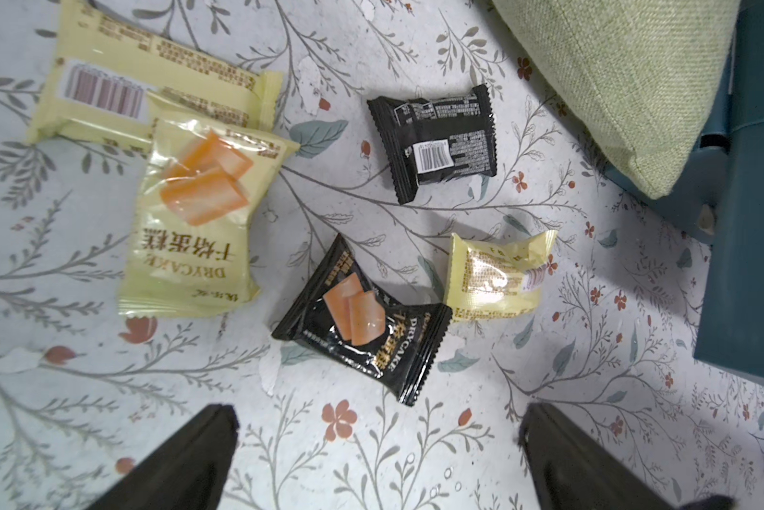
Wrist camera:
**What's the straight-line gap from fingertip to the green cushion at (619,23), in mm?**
188 mm

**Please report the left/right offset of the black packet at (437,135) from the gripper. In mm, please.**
right by 27 mm

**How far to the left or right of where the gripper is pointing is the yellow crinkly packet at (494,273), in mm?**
right by 58 mm

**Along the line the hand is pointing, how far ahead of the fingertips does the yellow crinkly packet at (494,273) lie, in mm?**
86 mm

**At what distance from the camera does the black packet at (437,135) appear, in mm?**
175 mm

